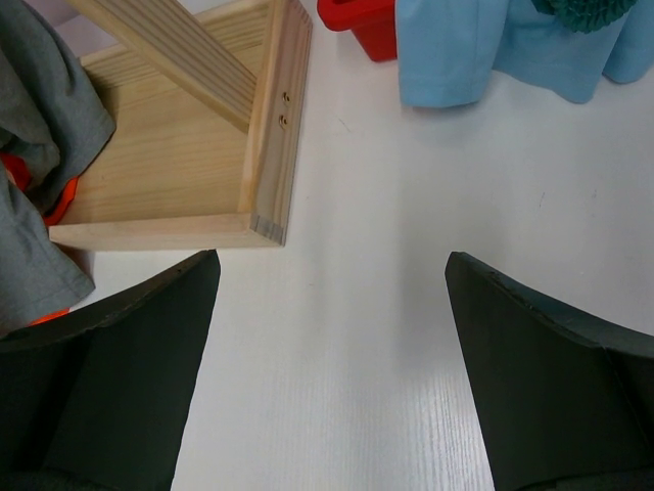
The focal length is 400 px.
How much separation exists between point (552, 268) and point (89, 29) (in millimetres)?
735

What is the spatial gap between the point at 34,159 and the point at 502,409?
53.0 centimetres

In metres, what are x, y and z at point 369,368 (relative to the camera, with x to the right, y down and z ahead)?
(0.029, 0.088, 0.281)

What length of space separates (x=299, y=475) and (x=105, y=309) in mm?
254

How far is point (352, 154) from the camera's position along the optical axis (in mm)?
332

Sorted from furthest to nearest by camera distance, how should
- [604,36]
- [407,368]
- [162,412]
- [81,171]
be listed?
1. [81,171]
2. [407,368]
3. [604,36]
4. [162,412]

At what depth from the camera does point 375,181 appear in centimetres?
31.6

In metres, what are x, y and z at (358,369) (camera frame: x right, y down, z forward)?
(0.022, 0.090, 0.284)

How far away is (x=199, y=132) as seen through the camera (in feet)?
1.415

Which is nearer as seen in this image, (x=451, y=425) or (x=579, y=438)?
(x=579, y=438)

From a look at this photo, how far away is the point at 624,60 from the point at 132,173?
464 mm

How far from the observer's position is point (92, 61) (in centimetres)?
47.7

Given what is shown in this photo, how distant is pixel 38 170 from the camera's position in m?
0.464

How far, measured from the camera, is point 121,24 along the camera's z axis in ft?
0.743

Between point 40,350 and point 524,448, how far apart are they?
0.099 m

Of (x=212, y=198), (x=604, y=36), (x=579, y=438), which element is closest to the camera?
(x=579, y=438)

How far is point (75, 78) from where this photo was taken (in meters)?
0.460

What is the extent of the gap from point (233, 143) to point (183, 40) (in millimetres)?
141

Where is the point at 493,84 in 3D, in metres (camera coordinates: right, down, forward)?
(0.119, -0.113, 0.290)

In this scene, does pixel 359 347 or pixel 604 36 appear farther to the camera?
pixel 359 347

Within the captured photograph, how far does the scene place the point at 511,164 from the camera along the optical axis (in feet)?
0.888

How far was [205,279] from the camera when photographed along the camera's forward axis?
0.135m
